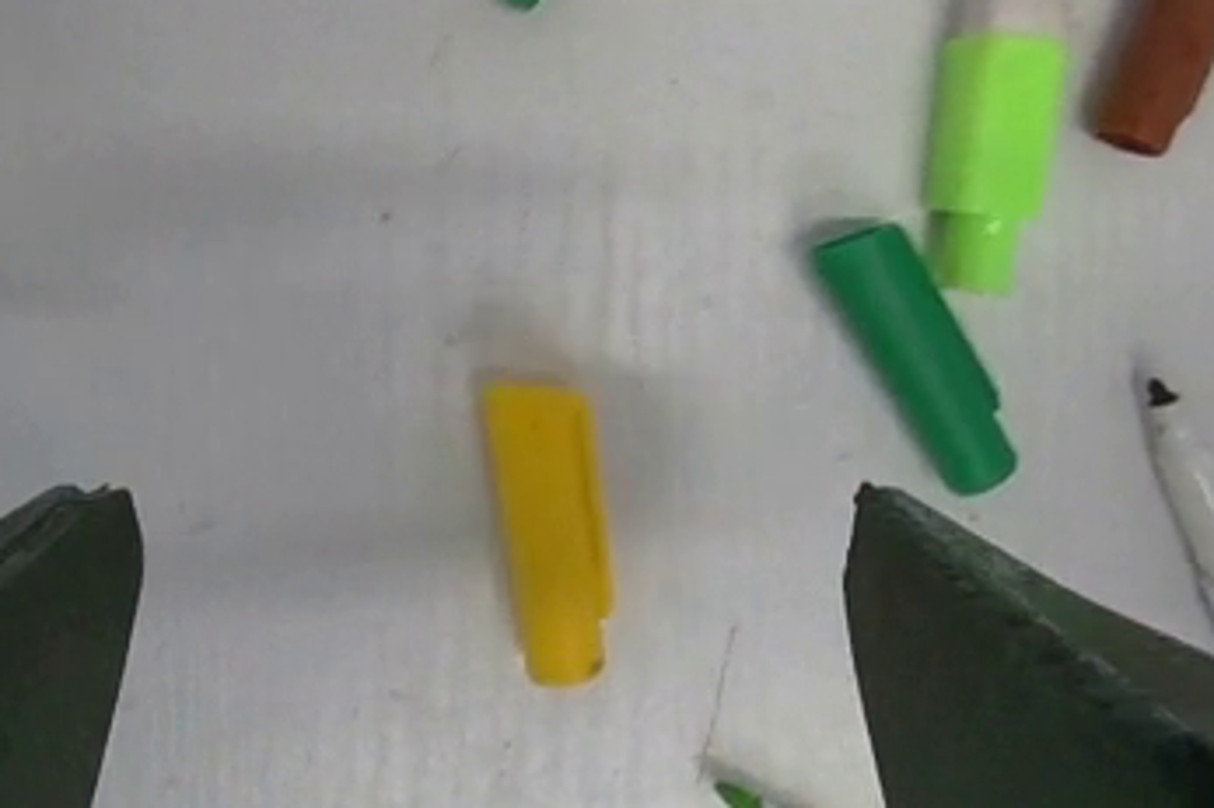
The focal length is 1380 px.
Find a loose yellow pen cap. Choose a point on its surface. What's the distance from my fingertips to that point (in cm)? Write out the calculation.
Where the fingertips would meet: at (485, 519), depth ≈ 14.9 cm
Loose yellow pen cap: at (551, 529), depth ≈ 18.2 cm
Ahead = object depth - fingertip depth = 18.2 - 14.9 = 3.3 cm
Right of the fingertips ≈ 0.9 cm
Down from the fingertips ≈ 0.5 cm
Straight-line distance = √(ahead² + right² + down²) = √(3.3² + 0.9² + 0.5²) = 3.5 cm
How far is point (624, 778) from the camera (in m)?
0.20
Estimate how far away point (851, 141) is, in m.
0.19
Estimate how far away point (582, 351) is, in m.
0.19
